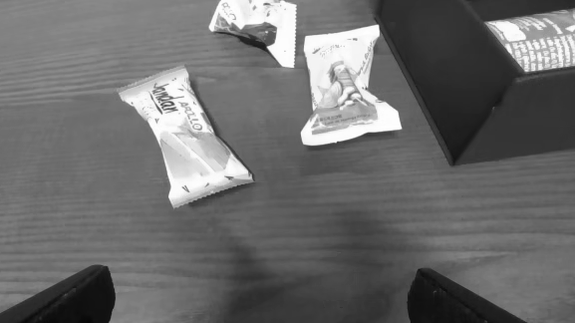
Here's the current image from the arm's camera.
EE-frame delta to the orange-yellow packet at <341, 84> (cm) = 5.8 to the right, then 2.6 up, then 15.9 forward
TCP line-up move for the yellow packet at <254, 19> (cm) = 0.3 to the left, then 6.6 up
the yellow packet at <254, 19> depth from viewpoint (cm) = 29.0
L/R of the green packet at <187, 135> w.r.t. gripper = left
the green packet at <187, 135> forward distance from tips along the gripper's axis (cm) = 14.1
